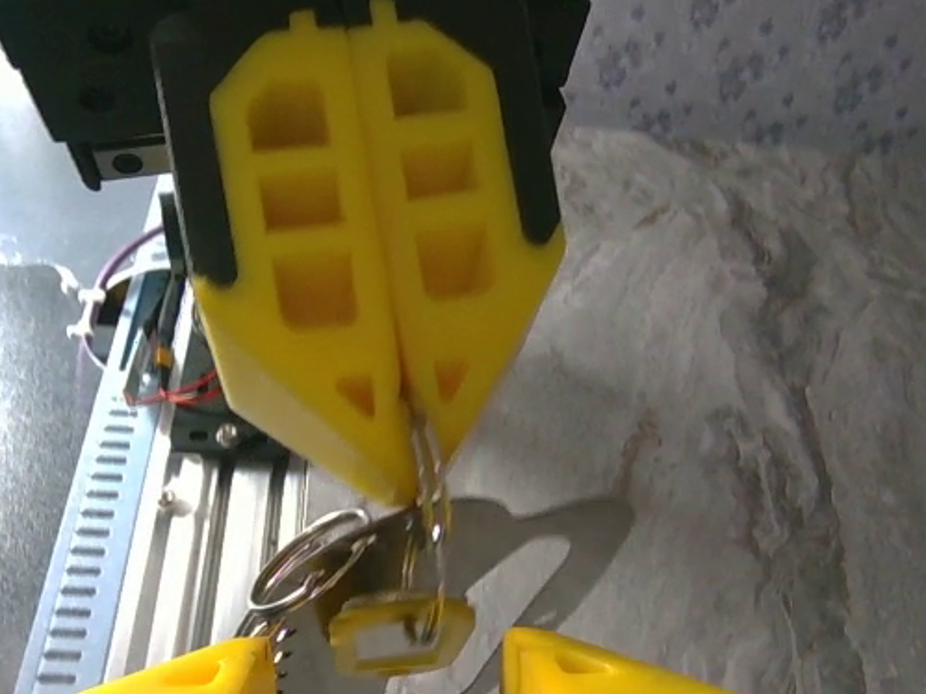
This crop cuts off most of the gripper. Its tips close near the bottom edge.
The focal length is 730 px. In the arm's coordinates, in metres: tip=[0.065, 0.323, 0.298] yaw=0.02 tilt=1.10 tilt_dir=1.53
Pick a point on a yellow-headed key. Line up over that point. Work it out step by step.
Yellow-headed key: pixel (398, 628)
Going straight down, the gripper lands: below the image
Offset right in the image ≈ 0.002 m
Offset up in the image ≈ 0.010 m
Image right, in the arm's axes = (cos(yaw), sin(yaw)) = (cos(0.02), sin(0.02)) = (1.000, 0.020)
Image up, in the arm's axes = (-sin(yaw), cos(yaw)) = (-0.020, 1.000)
Move = offset right * image right + offset up * image up = 0.002 * (1.000, 0.020) + 0.010 * (-0.020, 1.000) = (0.002, 0.010) m
New position = tip + move = (0.065, 0.323) + (0.002, 0.010) = (0.067, 0.333) m
Distance to move = sqrt(0.002^2 + 0.010^2) = 0.010 m
Lined up already (within 0.02 m)? 0.010 < 0.02, so yes
